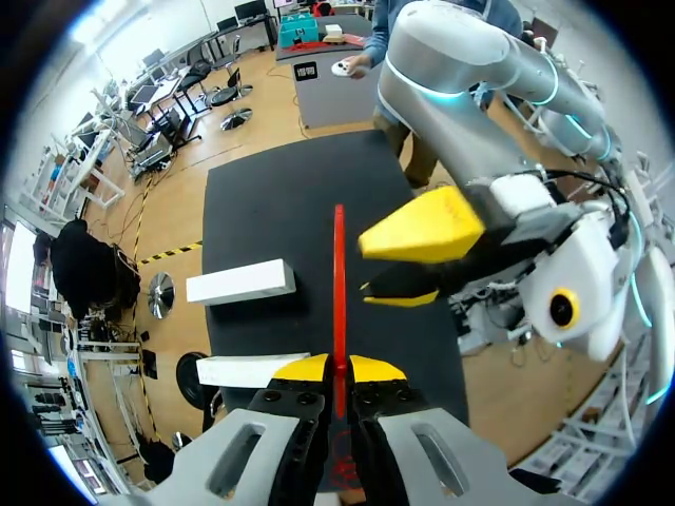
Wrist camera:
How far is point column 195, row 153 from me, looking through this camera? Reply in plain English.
1.752 metres.

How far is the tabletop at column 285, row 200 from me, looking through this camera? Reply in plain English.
0.655 metres.

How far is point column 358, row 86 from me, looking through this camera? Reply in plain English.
1.347 metres.

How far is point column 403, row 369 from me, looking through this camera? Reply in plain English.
0.518 metres.

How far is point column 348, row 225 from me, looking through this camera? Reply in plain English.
0.628 metres.

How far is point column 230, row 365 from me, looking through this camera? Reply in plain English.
0.423 metres.

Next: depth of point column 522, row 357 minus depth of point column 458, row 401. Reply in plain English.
My estimate is 0.678 metres.

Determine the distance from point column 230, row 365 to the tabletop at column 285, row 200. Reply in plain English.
About 0.489 metres.

